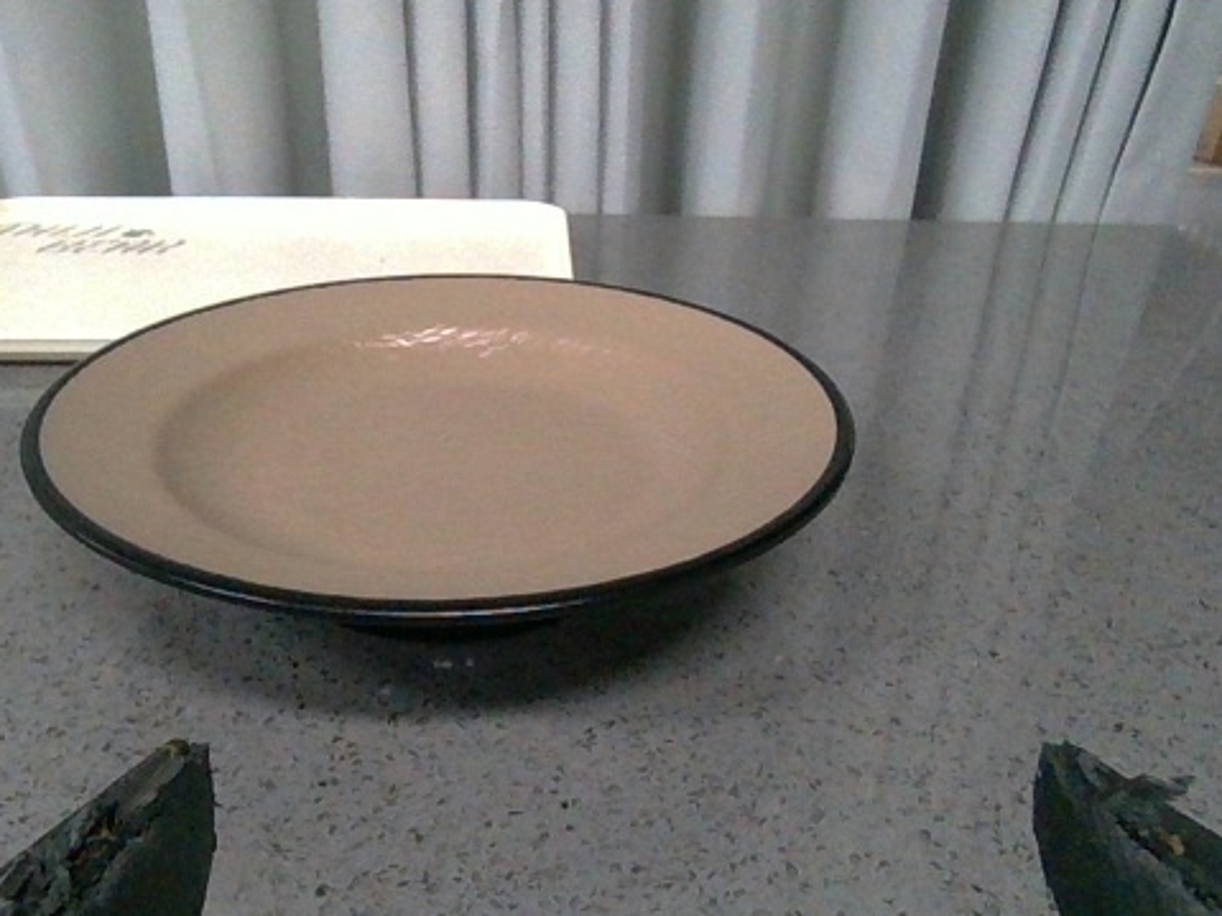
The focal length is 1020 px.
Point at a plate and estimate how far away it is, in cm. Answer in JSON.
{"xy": [445, 432], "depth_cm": 33.2}
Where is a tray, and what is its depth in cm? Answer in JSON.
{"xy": [215, 279], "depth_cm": 54.7}
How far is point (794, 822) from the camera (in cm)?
21.0
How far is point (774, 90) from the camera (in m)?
0.66
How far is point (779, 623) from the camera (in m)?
0.27
